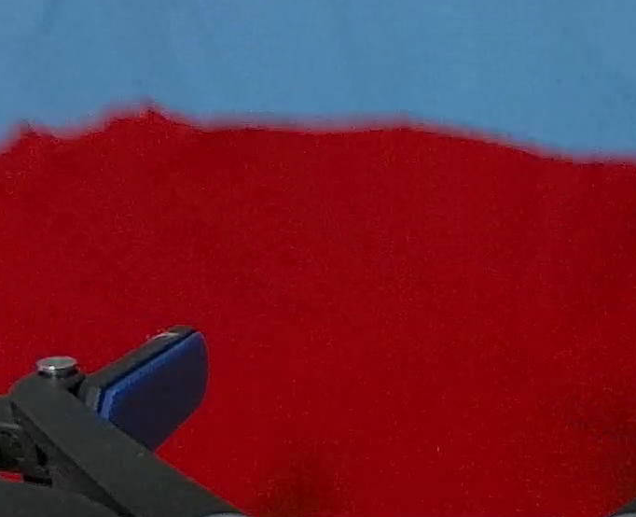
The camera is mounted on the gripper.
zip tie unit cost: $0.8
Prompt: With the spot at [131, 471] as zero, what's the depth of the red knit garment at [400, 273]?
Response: 19.5 cm

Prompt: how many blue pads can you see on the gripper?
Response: one

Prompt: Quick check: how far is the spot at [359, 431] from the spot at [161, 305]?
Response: 9.7 cm

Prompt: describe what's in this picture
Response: A black gripper finger with a blue pad is at the lower left over a large piece of red fabric, with a light blue surface behind it.

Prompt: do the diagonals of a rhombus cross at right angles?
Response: Yes, a rhombus's diagonals are always perpendicular.

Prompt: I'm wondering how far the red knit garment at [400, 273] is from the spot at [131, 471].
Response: 20.4 cm

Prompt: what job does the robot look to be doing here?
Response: handling fabric, it seems

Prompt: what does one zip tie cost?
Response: $0.8

